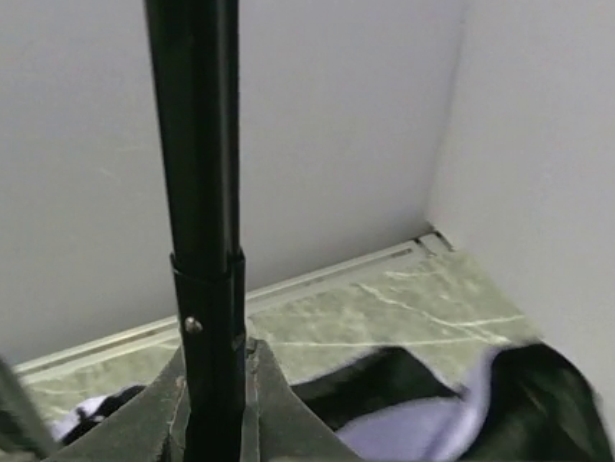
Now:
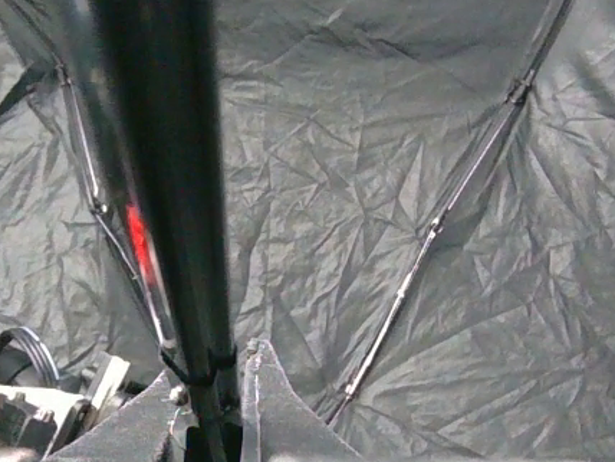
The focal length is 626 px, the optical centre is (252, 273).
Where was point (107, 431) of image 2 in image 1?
moved
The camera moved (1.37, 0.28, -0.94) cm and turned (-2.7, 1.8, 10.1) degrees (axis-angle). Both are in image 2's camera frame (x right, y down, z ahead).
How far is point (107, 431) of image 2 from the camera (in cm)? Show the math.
In image 1: it moved, so can't triangulate
Depth by eye ≈ 9.1 cm
